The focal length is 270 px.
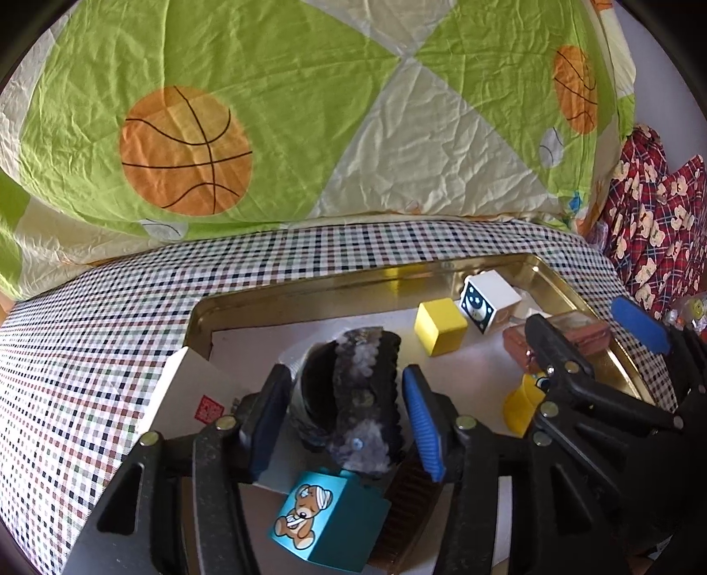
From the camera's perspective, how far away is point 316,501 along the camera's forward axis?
0.280ft

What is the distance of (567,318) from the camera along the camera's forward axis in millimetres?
142

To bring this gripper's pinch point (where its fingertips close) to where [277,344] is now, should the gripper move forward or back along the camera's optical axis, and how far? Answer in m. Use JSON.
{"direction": "forward", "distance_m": 0.055}

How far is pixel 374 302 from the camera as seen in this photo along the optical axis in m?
0.20

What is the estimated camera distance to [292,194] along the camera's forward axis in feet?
0.91

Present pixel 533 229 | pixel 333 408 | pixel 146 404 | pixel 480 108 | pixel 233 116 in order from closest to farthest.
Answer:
pixel 333 408
pixel 146 404
pixel 233 116
pixel 480 108
pixel 533 229

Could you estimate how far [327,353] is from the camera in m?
0.11

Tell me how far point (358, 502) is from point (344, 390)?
4.7 cm

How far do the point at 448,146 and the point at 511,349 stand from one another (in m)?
0.24

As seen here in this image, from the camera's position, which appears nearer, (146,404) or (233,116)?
(146,404)

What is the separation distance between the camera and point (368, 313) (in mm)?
204

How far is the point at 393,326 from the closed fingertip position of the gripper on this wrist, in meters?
0.08

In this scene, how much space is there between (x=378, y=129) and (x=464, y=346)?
22.9cm

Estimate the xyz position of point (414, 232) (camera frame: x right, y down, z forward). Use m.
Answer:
(0.085, -0.085, 0.317)

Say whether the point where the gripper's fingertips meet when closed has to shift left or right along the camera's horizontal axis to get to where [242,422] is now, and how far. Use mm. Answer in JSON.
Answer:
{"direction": "left", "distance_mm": 32}

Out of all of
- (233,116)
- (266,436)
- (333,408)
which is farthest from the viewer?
(233,116)

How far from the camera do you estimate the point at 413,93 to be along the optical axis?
0.711 ft

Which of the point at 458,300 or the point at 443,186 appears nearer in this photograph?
the point at 458,300

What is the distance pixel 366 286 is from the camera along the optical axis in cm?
19.0

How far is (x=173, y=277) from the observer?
264mm

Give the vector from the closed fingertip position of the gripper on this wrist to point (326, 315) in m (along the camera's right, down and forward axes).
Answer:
(-0.013, -0.025, 0.065)

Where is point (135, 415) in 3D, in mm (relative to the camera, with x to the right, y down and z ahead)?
(-158, 85, 145)

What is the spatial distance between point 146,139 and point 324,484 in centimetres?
32.9

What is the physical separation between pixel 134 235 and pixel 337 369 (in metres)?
0.36

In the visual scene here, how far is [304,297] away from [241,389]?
0.09 metres

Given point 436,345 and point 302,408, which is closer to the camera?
point 302,408

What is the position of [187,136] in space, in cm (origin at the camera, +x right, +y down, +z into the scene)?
(-16.0, -16.9, 20.1)
